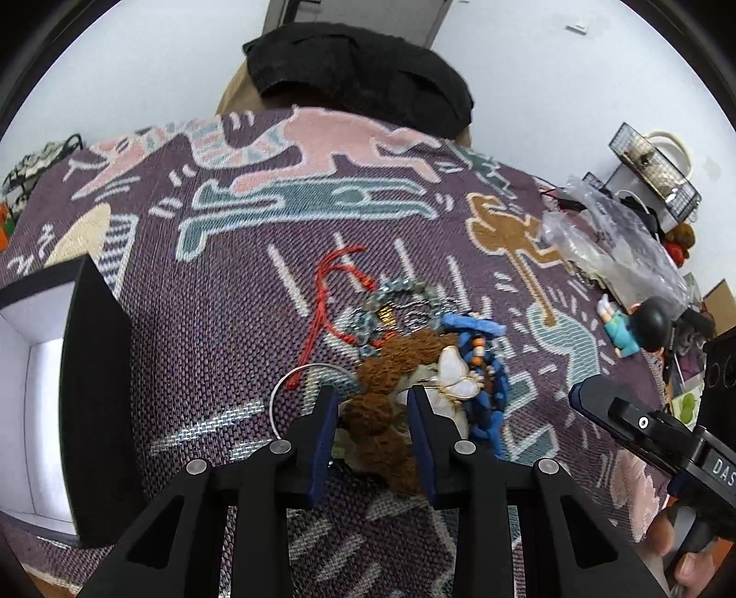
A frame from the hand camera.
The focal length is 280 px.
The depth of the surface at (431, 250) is 22 cm.
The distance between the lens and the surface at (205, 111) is 71 cm.
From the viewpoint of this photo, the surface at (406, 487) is 10 cm away.
